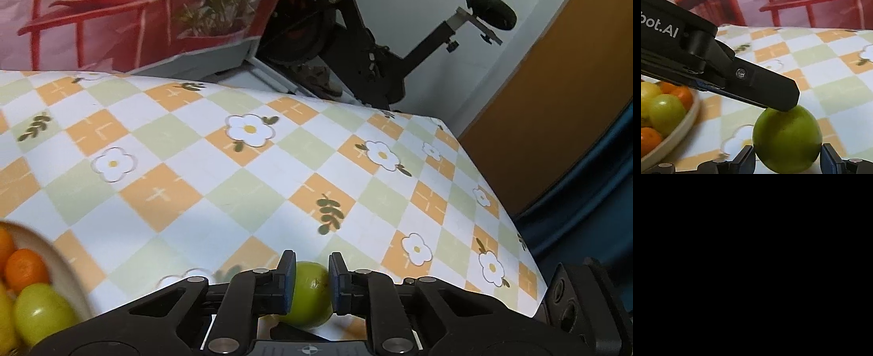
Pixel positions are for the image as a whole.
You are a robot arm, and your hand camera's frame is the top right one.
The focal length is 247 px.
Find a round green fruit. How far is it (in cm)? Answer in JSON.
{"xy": [787, 142], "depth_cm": 12.7}
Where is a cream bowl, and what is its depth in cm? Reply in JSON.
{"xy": [680, 135], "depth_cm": 23.9}
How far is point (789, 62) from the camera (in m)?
0.35
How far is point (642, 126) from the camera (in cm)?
26.6
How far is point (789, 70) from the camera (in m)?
0.33
